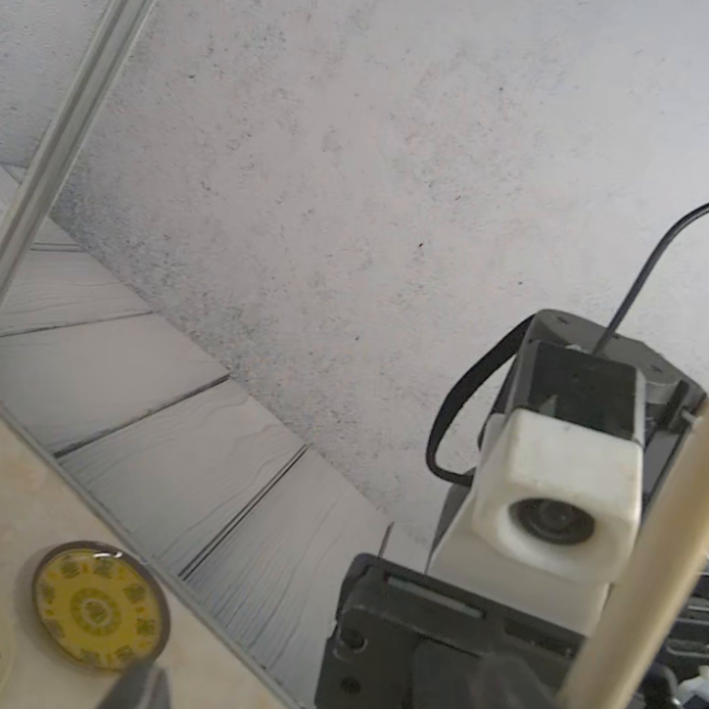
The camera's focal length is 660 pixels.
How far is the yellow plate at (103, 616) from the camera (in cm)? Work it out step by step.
Real size ≈ 13.0 cm
Opposite edges: (44, 627), (156, 580)
Apparent size = √((156 - 44)² + (627 - 580)²) = 121 px
Distance from the camera = focal length × real size / apparent size = 660 × 13.0 / 121 = 70.9 cm
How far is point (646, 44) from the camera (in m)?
0.633
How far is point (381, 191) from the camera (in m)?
0.726
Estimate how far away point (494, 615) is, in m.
0.197
